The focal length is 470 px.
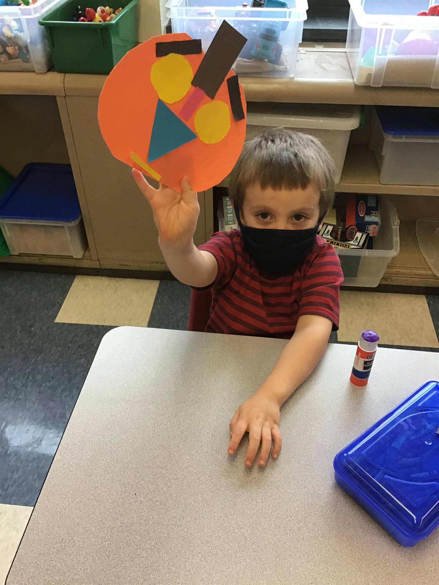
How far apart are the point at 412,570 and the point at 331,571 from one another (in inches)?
3.3

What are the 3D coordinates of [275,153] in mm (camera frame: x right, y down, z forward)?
(97, -239, 810)

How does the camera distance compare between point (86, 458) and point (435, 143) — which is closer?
point (86, 458)

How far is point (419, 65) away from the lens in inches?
49.0

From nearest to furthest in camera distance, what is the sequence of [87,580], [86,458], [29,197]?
[87,580] < [86,458] < [29,197]

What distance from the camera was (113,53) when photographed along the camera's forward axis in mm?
1333

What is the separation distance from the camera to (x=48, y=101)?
1776 mm

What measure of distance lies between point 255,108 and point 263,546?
124 cm

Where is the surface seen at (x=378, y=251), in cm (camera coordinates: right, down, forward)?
(54, -14, 159)

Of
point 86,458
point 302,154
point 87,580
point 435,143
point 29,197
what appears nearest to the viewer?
point 87,580

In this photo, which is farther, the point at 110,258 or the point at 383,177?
the point at 110,258

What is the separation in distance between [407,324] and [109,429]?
4.32ft

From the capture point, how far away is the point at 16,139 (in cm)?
191

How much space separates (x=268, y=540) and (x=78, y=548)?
0.20m

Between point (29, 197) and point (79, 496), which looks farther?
point (29, 197)

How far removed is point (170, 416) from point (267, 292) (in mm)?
343

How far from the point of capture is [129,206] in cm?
162

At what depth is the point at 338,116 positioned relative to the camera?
1.37 m

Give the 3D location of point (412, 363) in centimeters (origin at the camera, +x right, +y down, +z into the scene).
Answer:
(29, 11, 71)

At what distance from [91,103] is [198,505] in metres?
1.23

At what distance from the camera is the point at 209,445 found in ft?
1.97

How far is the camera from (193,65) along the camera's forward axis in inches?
22.5

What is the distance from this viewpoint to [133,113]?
58 centimetres
